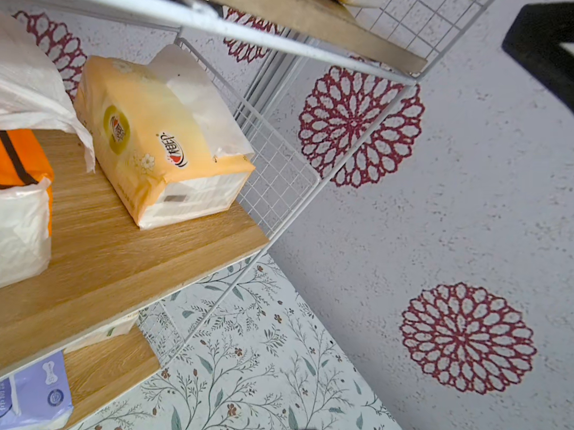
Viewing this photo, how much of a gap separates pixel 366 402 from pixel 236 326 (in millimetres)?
270

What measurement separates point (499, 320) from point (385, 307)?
0.522 ft

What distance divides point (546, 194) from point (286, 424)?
460 mm

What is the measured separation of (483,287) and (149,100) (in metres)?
0.585

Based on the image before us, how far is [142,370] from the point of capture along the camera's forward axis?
0.411m

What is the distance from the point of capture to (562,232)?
595 millimetres

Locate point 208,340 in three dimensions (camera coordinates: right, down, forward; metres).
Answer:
(-0.122, 0.181, 0.528)

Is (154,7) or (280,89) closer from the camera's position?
(154,7)

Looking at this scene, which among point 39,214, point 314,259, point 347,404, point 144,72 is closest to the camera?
point 39,214

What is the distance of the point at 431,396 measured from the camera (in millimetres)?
699

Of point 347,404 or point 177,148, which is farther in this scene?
point 347,404

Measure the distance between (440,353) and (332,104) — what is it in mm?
450

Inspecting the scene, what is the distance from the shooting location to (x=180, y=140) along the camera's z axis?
9.31 inches

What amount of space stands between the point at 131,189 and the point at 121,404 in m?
0.289

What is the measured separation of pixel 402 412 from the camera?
2.383 ft

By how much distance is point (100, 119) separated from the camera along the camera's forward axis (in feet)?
0.792

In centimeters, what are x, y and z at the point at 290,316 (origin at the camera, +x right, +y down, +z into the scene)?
(0.1, 18.0, 69.1)

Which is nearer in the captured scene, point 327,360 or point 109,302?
point 109,302

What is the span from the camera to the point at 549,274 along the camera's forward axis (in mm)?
605

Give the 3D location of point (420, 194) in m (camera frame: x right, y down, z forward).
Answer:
(0.203, -0.028, 0.671)

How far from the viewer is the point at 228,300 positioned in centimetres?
61.4

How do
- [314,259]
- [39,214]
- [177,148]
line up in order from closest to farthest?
1. [39,214]
2. [177,148]
3. [314,259]

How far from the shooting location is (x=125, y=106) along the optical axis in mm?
231
